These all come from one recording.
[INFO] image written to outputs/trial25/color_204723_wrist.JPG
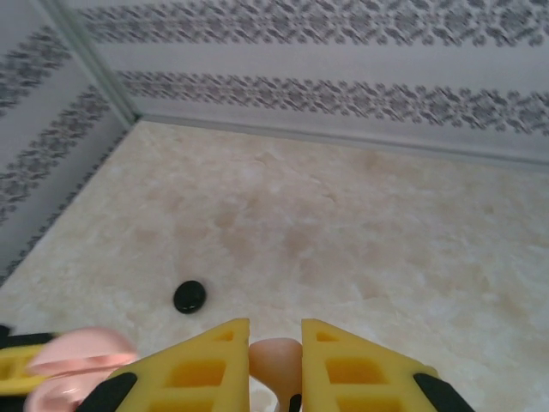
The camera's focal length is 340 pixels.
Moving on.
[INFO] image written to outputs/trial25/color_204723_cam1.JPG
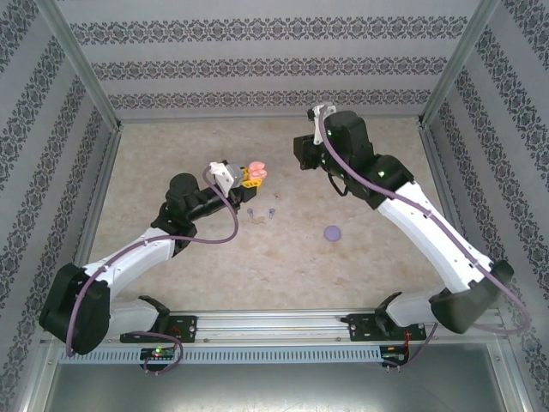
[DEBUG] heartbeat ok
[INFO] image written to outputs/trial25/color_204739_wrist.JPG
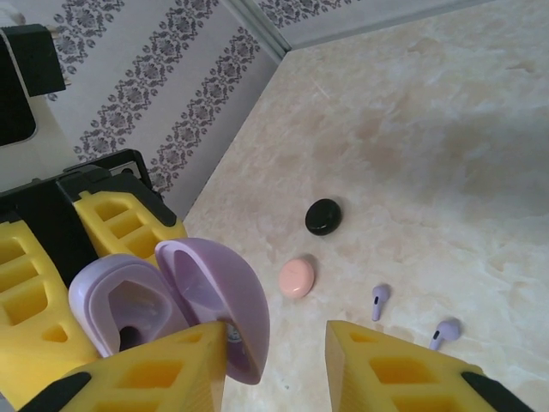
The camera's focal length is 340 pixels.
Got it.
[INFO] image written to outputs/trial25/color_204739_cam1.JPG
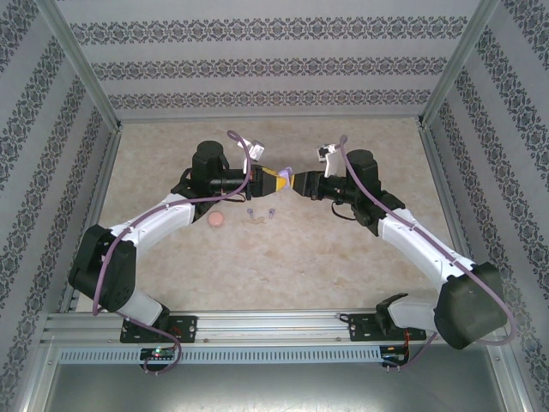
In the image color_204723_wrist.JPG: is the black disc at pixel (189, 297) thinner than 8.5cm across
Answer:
Yes.
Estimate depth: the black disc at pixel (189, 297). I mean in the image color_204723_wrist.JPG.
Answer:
~48.0cm.
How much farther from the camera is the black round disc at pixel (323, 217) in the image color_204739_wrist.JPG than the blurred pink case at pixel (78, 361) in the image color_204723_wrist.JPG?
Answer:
25.7cm.
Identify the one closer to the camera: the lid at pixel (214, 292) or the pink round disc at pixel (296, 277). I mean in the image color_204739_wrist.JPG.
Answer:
The lid.
